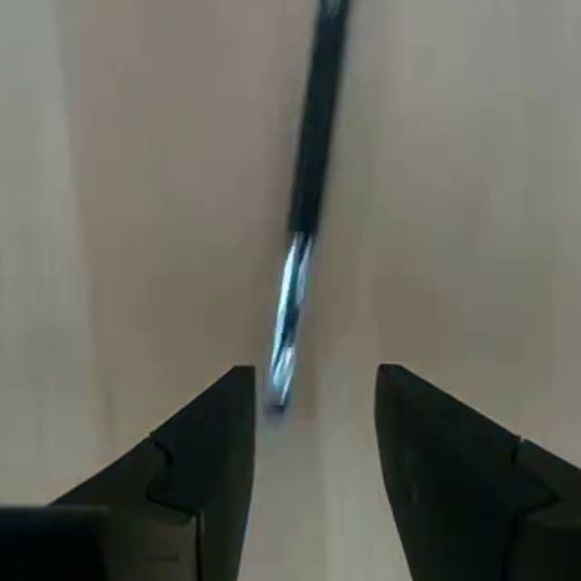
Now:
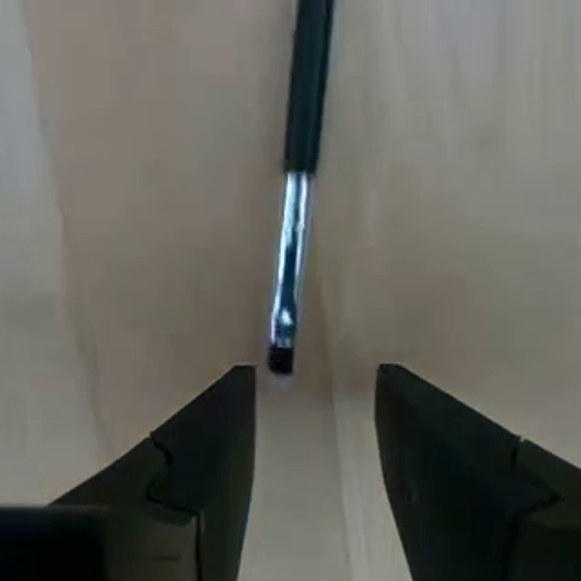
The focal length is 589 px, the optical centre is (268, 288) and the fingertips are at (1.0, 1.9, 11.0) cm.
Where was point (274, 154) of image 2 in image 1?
[278, 229]
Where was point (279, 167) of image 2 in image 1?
[284, 238]
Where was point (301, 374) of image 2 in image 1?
[296, 408]
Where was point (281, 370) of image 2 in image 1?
[280, 408]
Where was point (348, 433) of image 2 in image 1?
[335, 461]
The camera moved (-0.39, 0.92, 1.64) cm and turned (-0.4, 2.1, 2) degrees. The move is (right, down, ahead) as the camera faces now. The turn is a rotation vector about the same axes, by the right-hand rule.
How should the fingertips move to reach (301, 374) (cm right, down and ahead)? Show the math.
Same point in image 1: (296, 408)
Lens distortion: small
With the camera's turn undone = (296, 408) rotated by (0.4, -2.1, -2) degrees = (278, 403)
Disparity in y = 403 − 374 = 29 px
Pixels from centre = 403 − 288 = 115 px
Depth = (focal length × move down − pixels from centre × move ahead) ÷ disparity = (589 × 0.92 − 115 × 1.64) ÷ 29 = (541.88 − 188.6) ÷ 29 = 353.28 ÷ 29 = 12.2 cm
Right of the camera = (x − centre x) × depth ÷ focal length = (301 − 268) × 12.2 ÷ 589 = 0.7 cm
Down from the camera = (y − centre y) × depth ÷ focal length = (374 − 288) × 12.2 ÷ 589 = 1.8 cm
Offset = (right, down, depth) − fingertips = (0.7, 1.8, 12.2) − (1.0, 1.9, 11.0) = (-0.3, -0.1, 1.2) cm
Between the fingers? maybe
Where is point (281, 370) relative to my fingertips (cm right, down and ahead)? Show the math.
Same point in image 1: (280, 408)
Lens distortion: small
With the camera's turn undone = (280, 408) rotated by (0.4, -2.1, -2) degrees = (263, 404)
Disparity in y = 404 − 370 = 34 px
Pixels from centre = 404 − 288 = 116 px
Depth = (focal length × move down − pixels from centre × move ahead) ÷ disparity = (589 × 0.92 − 116 × 1.64) ÷ 34 = (541.88 − 190.24) ÷ 34 = 351.64 ÷ 34 = 10.3 cm
Right of the camera = (x − centre x) × depth ÷ focal length = (281 − 268) × 10.3 ÷ 589 = 0.2 cm
Down from the camera = (y − centre y) × depth ÷ focal length = (370 − 288) × 10.3 ÷ 589 = 1.4 cm
Offset = (right, down, depth) − fingertips = (0.2, 1.4, 10.3) − (1.0, 1.9, 11.0) = (-0.8, -0.5, -0.7) cm
Between the fingers? yes
